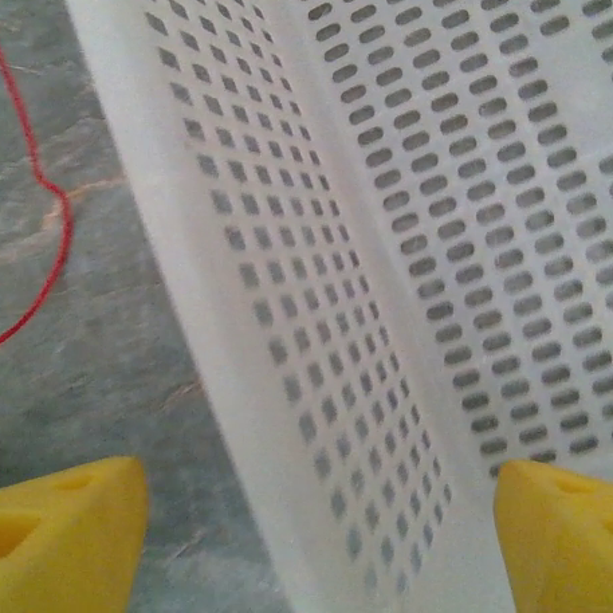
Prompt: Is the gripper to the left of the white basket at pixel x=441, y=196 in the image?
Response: yes

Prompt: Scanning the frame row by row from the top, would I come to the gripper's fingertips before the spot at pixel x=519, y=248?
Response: no

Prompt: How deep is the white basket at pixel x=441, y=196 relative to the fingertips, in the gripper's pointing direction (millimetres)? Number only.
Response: 136

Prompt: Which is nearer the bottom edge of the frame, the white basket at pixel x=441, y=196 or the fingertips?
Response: the fingertips

